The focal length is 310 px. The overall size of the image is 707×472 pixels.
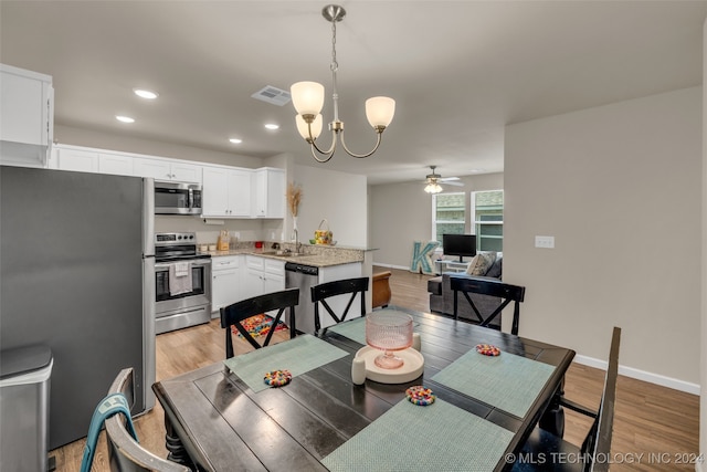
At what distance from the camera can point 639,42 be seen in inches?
76.4

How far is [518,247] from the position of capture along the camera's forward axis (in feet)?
11.5

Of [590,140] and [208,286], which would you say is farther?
[208,286]

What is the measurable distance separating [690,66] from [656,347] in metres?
2.27

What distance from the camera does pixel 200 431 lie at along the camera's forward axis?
0.99 meters

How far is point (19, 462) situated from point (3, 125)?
1.64 metres

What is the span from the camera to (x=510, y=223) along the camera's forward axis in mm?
3543

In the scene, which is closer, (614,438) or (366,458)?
(366,458)

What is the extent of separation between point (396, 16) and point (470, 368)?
184 cm

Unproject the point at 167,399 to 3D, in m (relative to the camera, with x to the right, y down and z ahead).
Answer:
(-0.69, 0.60, 1.15)

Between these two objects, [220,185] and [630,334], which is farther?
[220,185]

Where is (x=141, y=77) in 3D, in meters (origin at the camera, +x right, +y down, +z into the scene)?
(-1.65, -1.24, 2.45)

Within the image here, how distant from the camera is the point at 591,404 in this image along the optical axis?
2441 millimetres

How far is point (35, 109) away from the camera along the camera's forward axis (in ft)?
5.18

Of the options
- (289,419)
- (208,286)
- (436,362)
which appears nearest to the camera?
(289,419)

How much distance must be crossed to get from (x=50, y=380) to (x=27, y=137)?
1.34 m

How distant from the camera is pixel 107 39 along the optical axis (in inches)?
76.6

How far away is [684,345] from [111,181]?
4592 mm

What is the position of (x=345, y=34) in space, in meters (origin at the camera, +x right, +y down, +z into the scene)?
(-0.05, -1.21, 1.88)

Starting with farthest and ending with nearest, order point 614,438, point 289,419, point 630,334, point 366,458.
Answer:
point 630,334 > point 614,438 > point 289,419 > point 366,458

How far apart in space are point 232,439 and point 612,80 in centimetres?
336

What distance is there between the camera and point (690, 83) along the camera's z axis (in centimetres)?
249

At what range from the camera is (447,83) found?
8.30 feet
